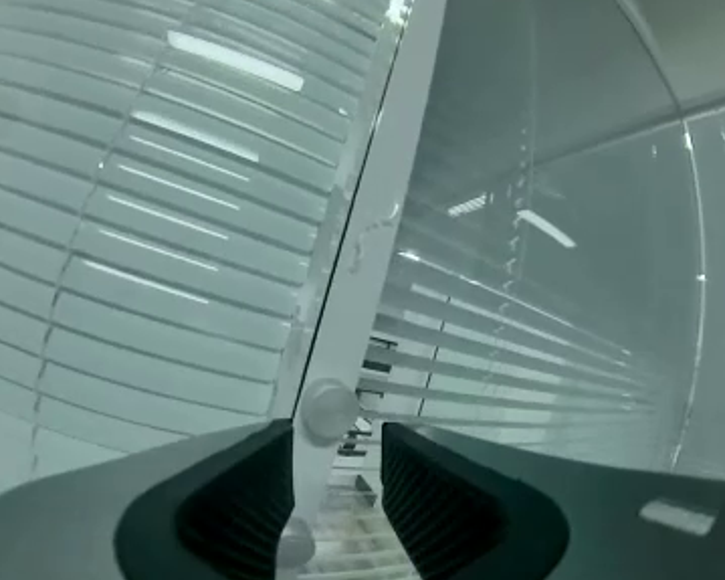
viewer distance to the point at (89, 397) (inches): 5.3
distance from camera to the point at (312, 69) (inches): 7.1
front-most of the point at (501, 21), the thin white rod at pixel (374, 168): thin white rod at pixel (374, 168)
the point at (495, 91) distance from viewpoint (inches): 10.9
